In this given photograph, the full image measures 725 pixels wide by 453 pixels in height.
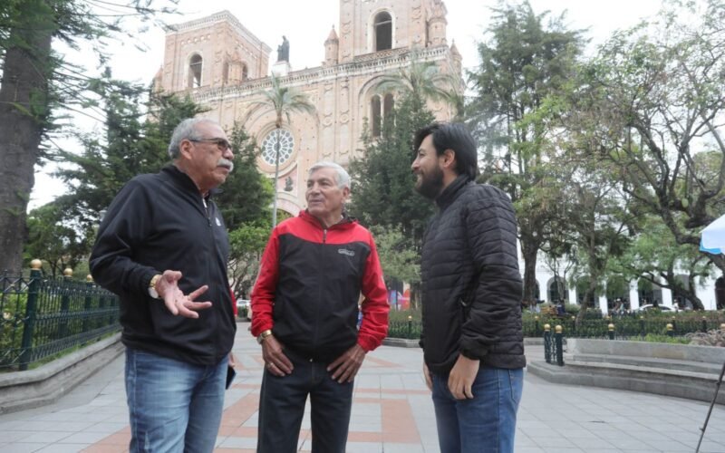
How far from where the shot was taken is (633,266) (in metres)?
31.0

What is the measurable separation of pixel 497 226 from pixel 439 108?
3034cm

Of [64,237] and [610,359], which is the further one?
[64,237]

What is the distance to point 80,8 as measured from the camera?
25.9ft

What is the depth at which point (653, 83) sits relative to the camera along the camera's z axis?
33.0 ft

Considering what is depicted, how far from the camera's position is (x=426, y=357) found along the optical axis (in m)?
2.21

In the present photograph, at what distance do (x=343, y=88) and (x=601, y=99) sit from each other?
84.9 ft

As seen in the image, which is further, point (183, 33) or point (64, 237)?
point (183, 33)

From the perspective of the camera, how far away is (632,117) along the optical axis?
10.4m

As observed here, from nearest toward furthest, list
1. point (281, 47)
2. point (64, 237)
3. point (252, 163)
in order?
point (64, 237) → point (252, 163) → point (281, 47)

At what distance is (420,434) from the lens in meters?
4.46

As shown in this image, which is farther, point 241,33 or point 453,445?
point 241,33

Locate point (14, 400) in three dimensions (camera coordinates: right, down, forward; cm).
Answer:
(-355, 178, 479)

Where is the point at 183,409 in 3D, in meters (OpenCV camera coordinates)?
(-0.73, 0.75, 1.92)

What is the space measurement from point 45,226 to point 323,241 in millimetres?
16505

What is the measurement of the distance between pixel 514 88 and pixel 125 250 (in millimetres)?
23333

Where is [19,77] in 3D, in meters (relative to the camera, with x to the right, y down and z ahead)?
(-5.89, -2.56, 8.06)

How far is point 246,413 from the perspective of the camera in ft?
16.8

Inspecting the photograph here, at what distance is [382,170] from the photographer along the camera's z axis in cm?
2328

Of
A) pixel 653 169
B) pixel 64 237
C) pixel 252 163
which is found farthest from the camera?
pixel 252 163

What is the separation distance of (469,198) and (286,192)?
3391 centimetres

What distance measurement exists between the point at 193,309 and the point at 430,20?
34821mm

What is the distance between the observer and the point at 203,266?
203 cm
